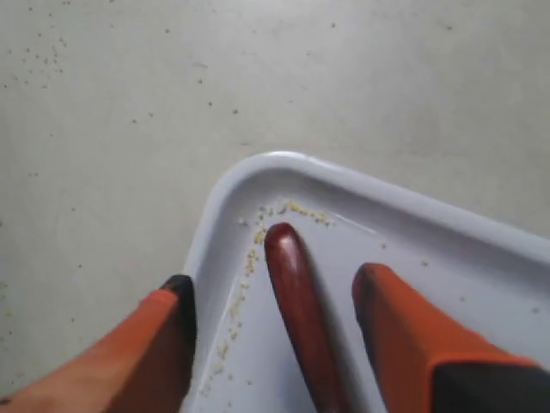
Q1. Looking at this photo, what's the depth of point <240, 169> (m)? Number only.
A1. 0.163

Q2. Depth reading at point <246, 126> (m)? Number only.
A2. 0.168

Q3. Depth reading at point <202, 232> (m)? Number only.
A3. 0.164

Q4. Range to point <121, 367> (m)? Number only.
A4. 0.072

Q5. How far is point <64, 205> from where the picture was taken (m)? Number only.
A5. 0.207

